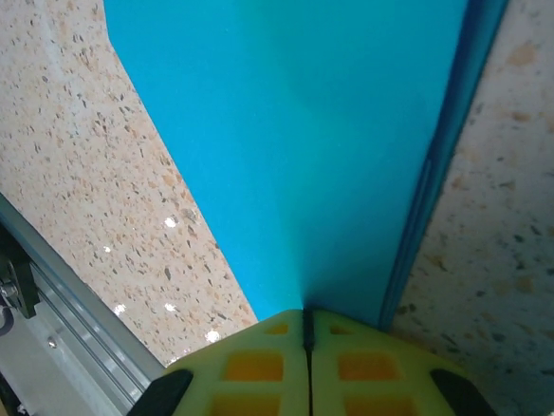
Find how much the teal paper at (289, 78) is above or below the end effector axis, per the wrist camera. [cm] Just 6.0 cm up.
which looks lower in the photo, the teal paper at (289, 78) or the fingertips The fingertips are lower in the photo.
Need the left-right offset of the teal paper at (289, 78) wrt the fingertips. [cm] My estimate is 0.4 cm left.
